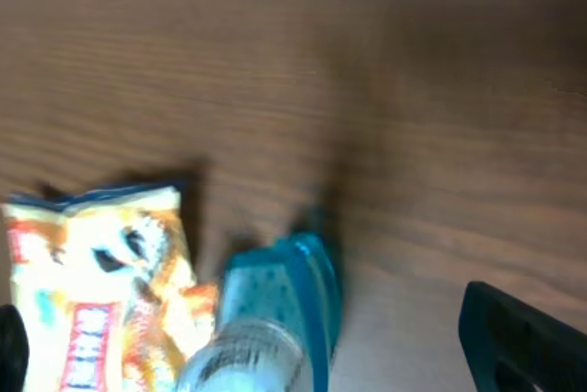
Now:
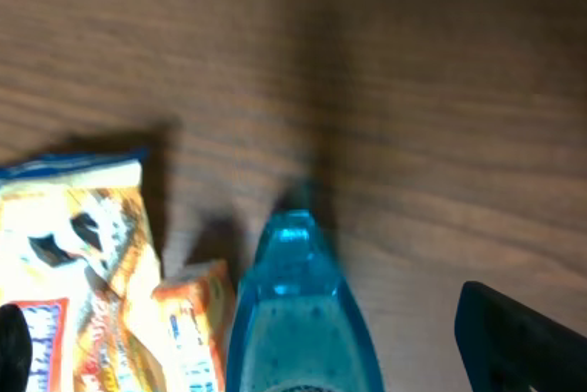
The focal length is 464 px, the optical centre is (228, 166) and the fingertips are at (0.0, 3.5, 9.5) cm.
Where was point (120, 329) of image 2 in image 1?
[159, 328]
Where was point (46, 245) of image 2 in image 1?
[104, 255]
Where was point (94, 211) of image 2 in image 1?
[142, 228]
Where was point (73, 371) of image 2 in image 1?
[121, 360]
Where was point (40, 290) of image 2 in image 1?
[99, 294]
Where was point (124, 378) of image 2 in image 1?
[159, 370]
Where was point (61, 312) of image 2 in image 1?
[115, 312]
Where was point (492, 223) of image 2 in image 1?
[482, 246]
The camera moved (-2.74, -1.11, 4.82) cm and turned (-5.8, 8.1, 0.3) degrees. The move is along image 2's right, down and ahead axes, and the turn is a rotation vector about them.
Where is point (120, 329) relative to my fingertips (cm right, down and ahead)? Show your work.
In image 1: (159, 328)
Lens distortion: small
Corrected for the turn = (159, 328) rotated by (5.8, -8.1, -0.3) degrees = (94, 282)
Parallax in y = 282 - 329 = -47 px
Pixels from centre = 282 - 166 = 116 px
Depth = (focal length * move down - pixels from centre * move ahead) / parallax = (464 * (-1.11) - 116 * 4.82) / (-47) = (-515.04 - 559.12) / (-47) = -1074.16 / (-47) = 22.9 cm
Right of the camera = (x - centre x) * depth / focal length = (120 - 228) * 22.9 / 464 = -5.3 cm
Down from the camera = (y - centre y) * depth / focal length = (329 - 166) * 22.9 / 464 = 8.0 cm
Offset = (right, down, depth) - fingertips = (-5.3, 8.0, 22.9) - (0.0, 3.5, 9.5) = (-5.3, 4.5, 13.4) cm
Is that point where the fingertips would close? no
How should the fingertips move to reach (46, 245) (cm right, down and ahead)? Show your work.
In image 1: (104, 255)
Lens distortion: small
Corrected for the turn = (104, 255) rotated by (5.8, -8.1, -0.3) degrees = (33, 211)
Parallax in y = 211 - 245 = -34 px
Pixels from centre = 211 - 166 = 45 px
Depth = (focal length * move down - pixels from centre * move ahead) / parallax = (464 * (-1.11) - 45 * 4.82) / (-34) = (-515.04 - 216.9) / (-34) = -731.94 / (-34) = 21.5 cm
Right of the camera = (x - centre x) * depth / focal length = (46 - 228) * 21.5 / 464 = -8.4 cm
Down from the camera = (y - centre y) * depth / focal length = (245 - 166) * 21.5 / 464 = 3.7 cm
Offset = (right, down, depth) - fingertips = (-8.4, 3.7, 21.5) - (0.0, 3.5, 9.5) = (-8.4, 0.2, 12.0) cm
Is that point where the fingertips would close? no
